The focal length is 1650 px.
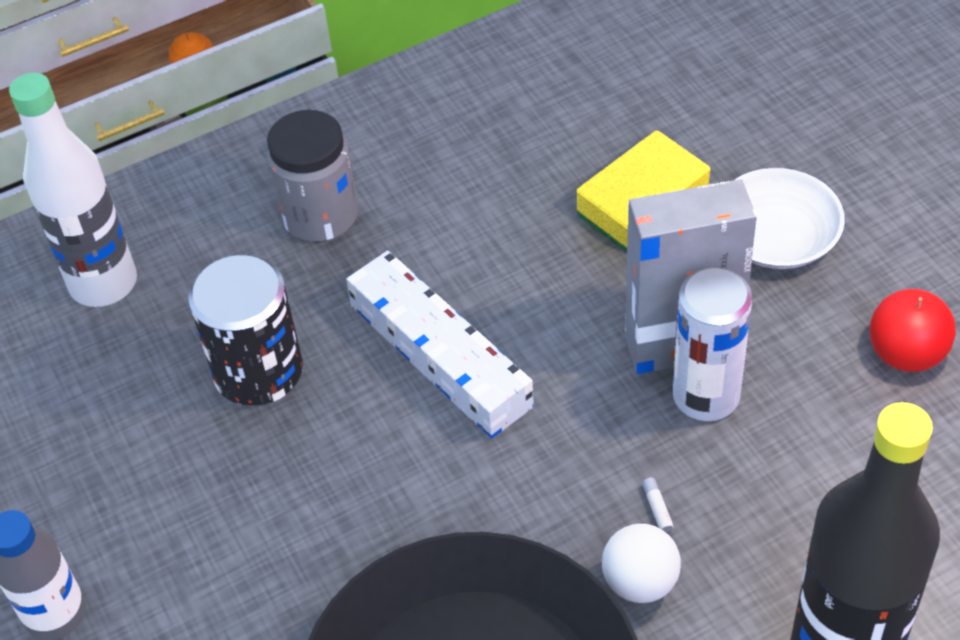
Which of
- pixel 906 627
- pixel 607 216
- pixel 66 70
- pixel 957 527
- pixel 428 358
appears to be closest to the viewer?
pixel 906 627

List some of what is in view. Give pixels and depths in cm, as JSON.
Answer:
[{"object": "battery", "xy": [657, 505], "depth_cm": 124.2}, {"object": "bottle", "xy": [38, 579], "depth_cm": 114.9}]

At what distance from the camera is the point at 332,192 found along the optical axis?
1.385m

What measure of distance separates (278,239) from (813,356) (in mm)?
468

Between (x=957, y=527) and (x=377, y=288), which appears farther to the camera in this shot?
(x=377, y=288)

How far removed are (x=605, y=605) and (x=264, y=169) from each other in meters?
0.548

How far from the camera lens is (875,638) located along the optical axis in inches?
41.66

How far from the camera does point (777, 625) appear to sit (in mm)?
1188

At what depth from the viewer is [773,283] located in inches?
54.23

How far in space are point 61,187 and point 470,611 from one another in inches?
18.03

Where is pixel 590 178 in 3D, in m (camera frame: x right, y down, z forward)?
(0.098, -0.125, 1.460)

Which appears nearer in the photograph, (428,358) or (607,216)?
(428,358)

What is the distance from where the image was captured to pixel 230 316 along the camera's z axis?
1.248 meters

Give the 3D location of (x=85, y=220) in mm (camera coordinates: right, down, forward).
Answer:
(-316, -80, 1320)

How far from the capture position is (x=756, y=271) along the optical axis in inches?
54.58

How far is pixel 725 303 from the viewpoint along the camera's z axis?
1.199 metres

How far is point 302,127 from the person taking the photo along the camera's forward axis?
137.5 cm

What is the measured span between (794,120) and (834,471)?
0.373 metres
